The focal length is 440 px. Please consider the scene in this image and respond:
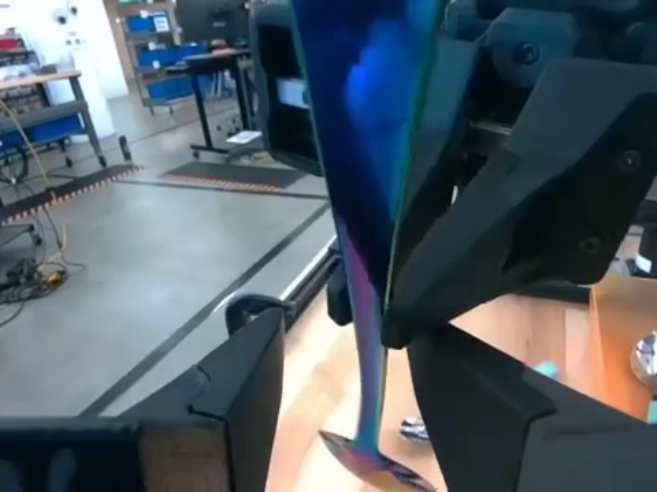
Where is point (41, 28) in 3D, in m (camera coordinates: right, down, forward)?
(-3.085, -2.349, 4.593)

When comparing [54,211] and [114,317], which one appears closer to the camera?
[114,317]

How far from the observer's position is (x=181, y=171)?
4.228m

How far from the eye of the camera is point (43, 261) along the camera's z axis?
2.699 m

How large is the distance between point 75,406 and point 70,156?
12.215 feet

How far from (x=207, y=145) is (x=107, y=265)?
211.8cm

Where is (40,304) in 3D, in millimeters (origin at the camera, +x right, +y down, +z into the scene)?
(-1555, 314, 2298)

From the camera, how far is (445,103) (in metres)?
0.110

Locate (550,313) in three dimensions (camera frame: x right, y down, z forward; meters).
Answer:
(0.233, 0.071, 0.475)

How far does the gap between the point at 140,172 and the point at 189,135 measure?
1092 mm

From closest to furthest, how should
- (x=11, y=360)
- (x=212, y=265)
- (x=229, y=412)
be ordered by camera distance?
(x=229, y=412) → (x=11, y=360) → (x=212, y=265)

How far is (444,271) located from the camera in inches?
3.54

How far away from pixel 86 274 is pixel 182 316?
2.943 feet

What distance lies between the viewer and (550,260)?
0.120 meters

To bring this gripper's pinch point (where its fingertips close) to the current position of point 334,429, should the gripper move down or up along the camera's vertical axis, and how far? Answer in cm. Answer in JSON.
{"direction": "down", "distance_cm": 13.2}

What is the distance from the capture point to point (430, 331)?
9.5 cm

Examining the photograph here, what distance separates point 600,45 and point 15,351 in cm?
241.5

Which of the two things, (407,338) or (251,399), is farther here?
(407,338)

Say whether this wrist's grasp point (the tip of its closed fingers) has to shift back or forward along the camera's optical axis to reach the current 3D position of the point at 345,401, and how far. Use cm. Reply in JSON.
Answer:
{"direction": "forward", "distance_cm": 28.2}

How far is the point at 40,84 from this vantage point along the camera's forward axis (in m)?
4.199

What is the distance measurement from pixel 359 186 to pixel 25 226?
11.954 feet

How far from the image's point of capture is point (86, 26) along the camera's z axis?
499.8 centimetres

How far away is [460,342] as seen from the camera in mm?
86

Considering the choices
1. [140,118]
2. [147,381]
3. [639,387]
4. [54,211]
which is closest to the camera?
[639,387]

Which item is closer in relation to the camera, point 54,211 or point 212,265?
point 212,265

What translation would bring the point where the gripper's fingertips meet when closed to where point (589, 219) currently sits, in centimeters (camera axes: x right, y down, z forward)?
(5.9, -2.7, 0.2)

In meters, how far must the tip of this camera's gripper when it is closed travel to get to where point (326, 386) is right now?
0.318
